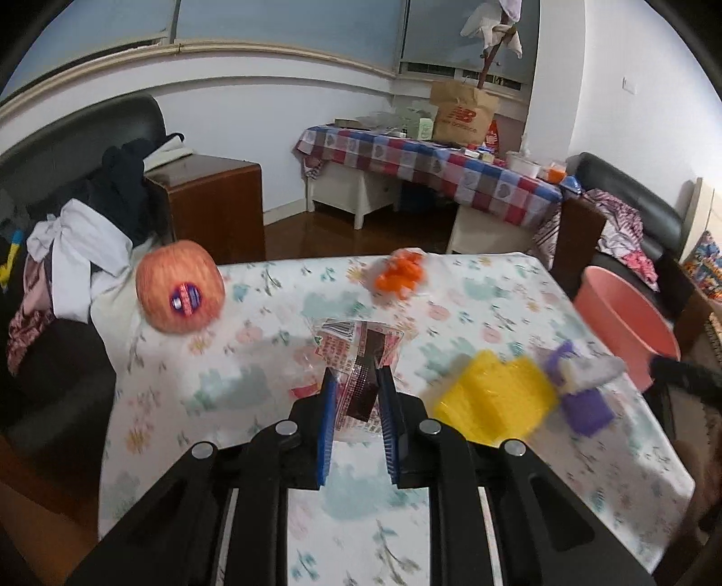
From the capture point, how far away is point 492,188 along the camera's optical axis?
3.065 ft

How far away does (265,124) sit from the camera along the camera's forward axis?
108.8 centimetres

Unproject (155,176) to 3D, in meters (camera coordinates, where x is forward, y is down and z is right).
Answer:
(0.396, -0.257, -0.403)

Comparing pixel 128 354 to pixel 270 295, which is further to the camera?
pixel 270 295

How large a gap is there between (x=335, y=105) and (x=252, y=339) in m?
1.65

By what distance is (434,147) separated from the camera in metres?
1.03

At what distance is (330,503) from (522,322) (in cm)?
26.0

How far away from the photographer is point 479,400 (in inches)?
6.49

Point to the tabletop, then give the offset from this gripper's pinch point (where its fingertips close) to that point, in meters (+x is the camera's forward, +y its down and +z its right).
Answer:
(271,374), offset (0.063, 0.016, -0.064)

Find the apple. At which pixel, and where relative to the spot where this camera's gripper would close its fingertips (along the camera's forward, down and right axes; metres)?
(179, 286), offset (0.043, -0.049, -0.131)

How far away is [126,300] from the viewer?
1.196 feet

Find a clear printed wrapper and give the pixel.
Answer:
(359,347)

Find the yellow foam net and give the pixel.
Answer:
(494, 399)

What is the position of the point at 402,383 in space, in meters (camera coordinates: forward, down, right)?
(0.201, 0.058, 0.032)

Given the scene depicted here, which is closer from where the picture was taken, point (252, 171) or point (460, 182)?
point (252, 171)

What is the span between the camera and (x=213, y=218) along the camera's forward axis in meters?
0.40

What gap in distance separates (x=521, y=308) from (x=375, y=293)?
17.6 centimetres

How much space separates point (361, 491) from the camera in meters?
0.14

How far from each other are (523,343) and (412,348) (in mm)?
124

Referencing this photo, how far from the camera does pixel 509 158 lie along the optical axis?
987 mm

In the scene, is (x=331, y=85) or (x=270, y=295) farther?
(x=331, y=85)
